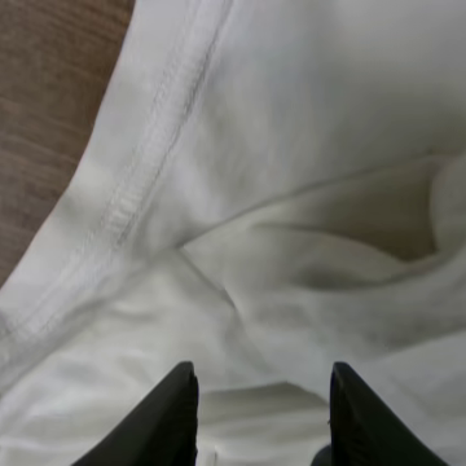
What lateral correction lines the TCP up with the white cloth at (445, 269)? In meters, please. right: 0.059 m
Estimate how much forward motion is left before the fingertips come level with the white cloth at (445, 269). In meters, please. approximately 0.048 m
